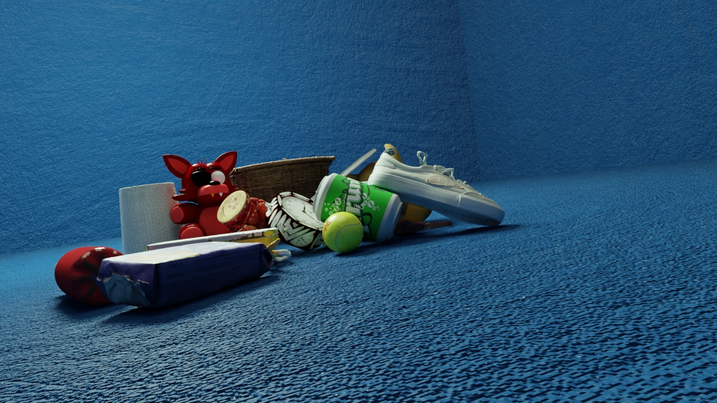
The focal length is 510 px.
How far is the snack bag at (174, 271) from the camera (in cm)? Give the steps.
Opposite edges: (99, 287), (273, 258)
Actual size across the line of sight ≈ 21.8 cm
Size in pixels = √((273 − 99)² + (287 − 258)²) = 176 px
Depth = focal length × actual size / size in pixels = 510 × 21.8 / 176 = 63.2 cm
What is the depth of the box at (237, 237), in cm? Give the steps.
Opposite edges: (146, 249), (278, 234)
Actual size across the line of sight ≈ 21.4 cm
Size in pixels = √((278 − 146)² + (249 − 234)²) = 133 px
Depth = focal length × actual size / size in pixels = 510 × 21.4 / 133 = 82.1 cm
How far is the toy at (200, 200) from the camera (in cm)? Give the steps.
Opposite edges: (180, 156), (180, 239)
Actual size across the line of sight ≈ 16.8 cm
Size in pixels = 239 − 156 = 83 px
Depth = focal length × actual size / size in pixels = 510 × 16.8 / 83 = 103.2 cm
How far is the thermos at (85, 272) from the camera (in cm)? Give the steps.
Opposite edges: (63, 255), (122, 254)
Actual size across the line of sight ≈ 8.2 cm
Size in pixels = √((122 − 63)² + (255 − 254)²) = 59 px
Depth = focal length × actual size / size in pixels = 510 × 8.2 / 59 = 70.9 cm
